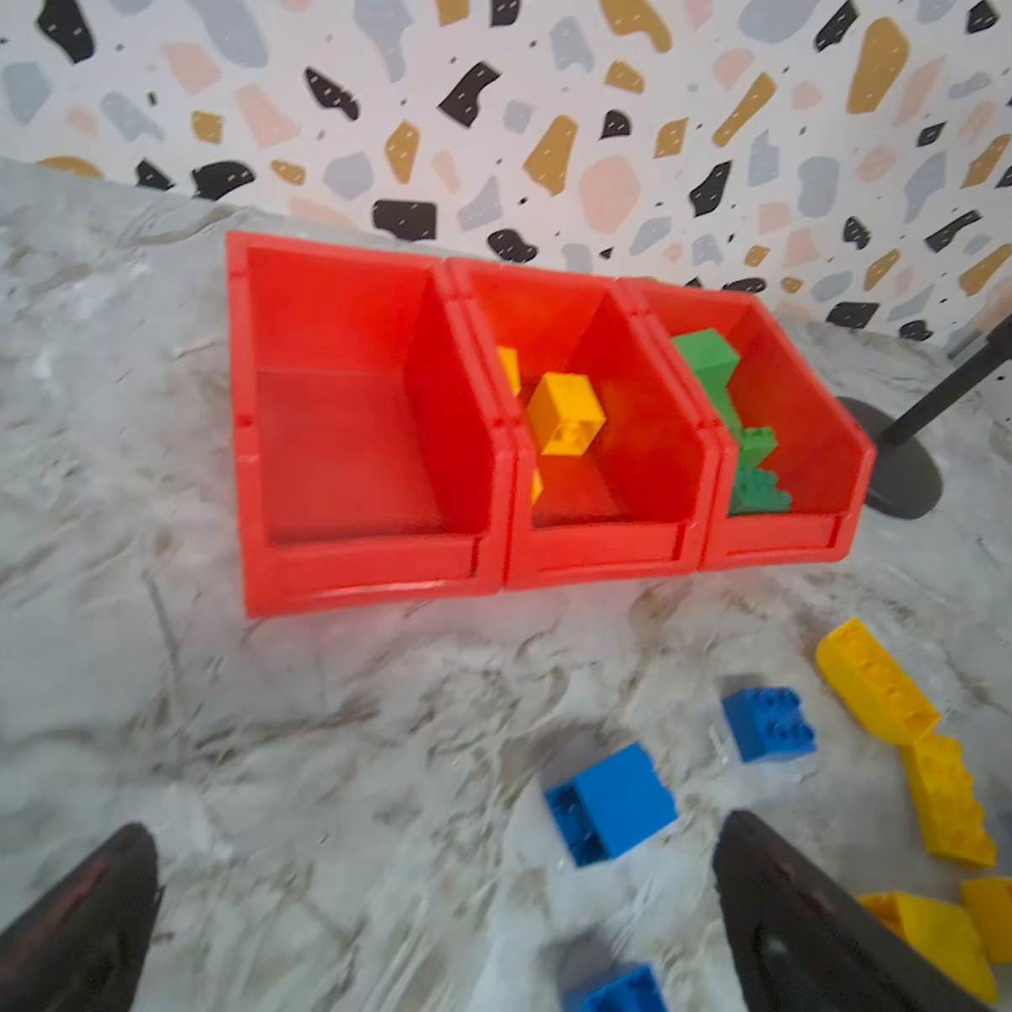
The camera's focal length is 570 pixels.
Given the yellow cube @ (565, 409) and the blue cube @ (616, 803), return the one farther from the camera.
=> yellow cube
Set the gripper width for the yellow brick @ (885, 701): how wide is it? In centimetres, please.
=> 4.0
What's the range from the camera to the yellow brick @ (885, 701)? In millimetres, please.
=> 316
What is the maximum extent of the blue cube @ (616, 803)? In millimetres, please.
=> 48
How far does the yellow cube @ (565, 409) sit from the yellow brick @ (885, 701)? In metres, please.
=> 0.236
